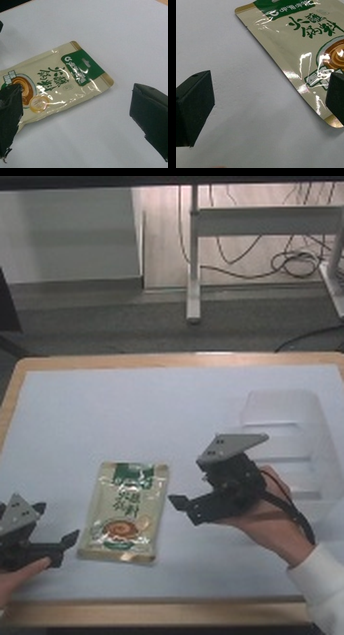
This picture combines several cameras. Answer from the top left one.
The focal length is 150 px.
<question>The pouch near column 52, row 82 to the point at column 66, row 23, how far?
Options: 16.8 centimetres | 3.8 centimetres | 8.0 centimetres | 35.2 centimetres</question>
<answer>16.8 centimetres</answer>
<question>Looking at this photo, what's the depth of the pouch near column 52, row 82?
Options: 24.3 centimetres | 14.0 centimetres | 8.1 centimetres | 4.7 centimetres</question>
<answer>24.3 centimetres</answer>
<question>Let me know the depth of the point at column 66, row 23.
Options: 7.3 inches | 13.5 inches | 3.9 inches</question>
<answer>13.5 inches</answer>
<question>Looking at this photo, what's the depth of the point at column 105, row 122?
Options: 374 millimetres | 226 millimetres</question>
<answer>226 millimetres</answer>
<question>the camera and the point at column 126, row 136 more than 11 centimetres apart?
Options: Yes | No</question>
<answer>Yes</answer>
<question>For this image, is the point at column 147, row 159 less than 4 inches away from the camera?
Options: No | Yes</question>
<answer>No</answer>
